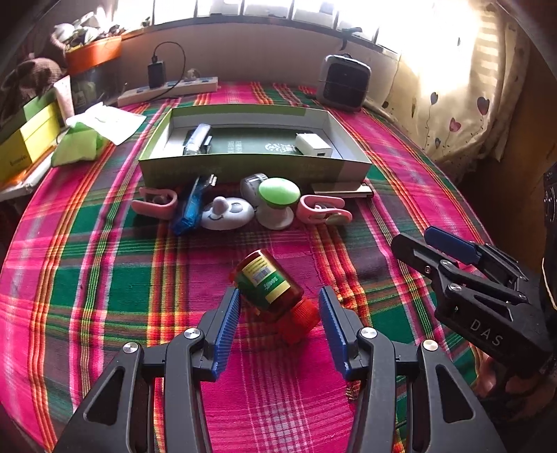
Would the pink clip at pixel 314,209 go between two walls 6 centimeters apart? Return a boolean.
true

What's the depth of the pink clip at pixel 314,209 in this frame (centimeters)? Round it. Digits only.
18

